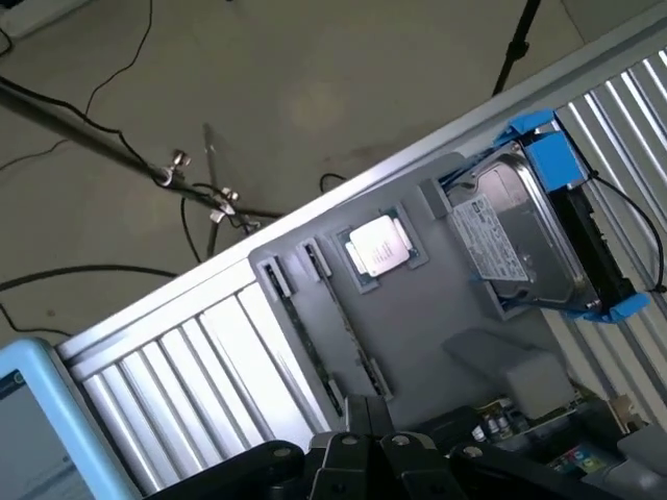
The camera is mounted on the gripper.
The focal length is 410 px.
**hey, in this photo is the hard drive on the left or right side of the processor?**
right

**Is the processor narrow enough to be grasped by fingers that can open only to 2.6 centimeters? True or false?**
false

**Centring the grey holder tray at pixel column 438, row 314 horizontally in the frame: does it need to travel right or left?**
left

